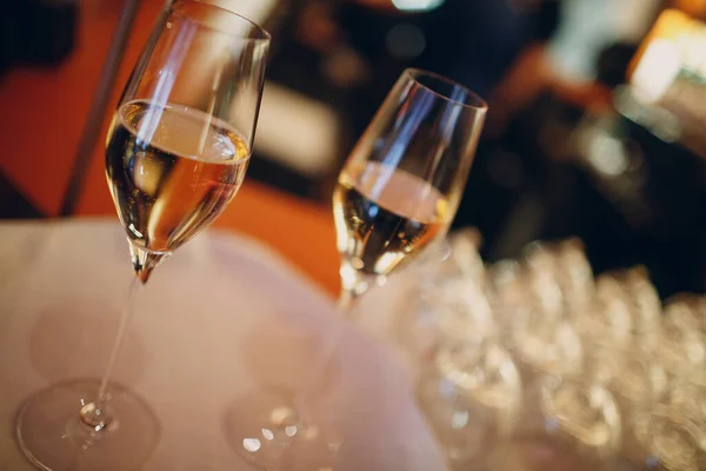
Which is larger in absolute terms, the glass stem at (100, 402) or the champagne glass rim at (448, 81)?
glass stem
I need the length of the champagne flute at (374, 239). In centimeters, please. Leave out the unit.
22.9
Between the champagne flute at (374, 239) and the glass stem at (100, 402), how far is it in centimeters? Leave out the unit.
16.5
The champagne glass rim at (448, 81) and the glass stem at (100, 402): which one is nearer to the camera?
glass stem
